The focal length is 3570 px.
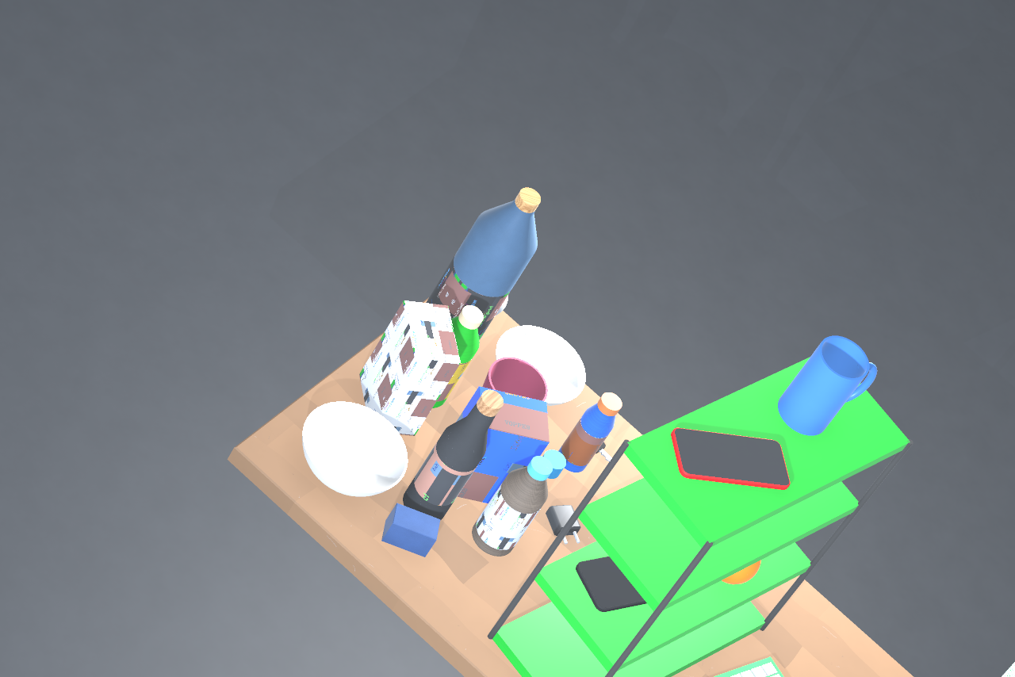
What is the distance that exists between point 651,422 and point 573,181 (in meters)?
0.531

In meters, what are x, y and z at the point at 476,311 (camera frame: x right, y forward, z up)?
(-0.041, 4.664, 0.035)

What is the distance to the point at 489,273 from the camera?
15.331ft

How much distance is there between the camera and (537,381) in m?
4.751

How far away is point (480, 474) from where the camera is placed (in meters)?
4.642

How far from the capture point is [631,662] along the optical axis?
4.428 meters

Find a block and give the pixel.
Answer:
(411, 529)

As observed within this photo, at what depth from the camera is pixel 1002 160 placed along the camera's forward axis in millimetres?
6845

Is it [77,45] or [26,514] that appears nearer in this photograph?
[26,514]

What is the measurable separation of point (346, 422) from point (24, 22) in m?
1.635

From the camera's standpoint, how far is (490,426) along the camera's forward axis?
457.2 cm

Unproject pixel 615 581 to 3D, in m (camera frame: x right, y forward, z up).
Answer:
(0.136, 4.475, -0.305)

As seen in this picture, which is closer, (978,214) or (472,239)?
(472,239)

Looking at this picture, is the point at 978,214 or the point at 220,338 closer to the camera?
the point at 220,338

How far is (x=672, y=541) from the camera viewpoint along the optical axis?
4378 mm

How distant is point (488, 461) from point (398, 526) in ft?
0.511

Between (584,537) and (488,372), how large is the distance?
252 mm

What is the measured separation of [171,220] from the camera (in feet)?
19.270
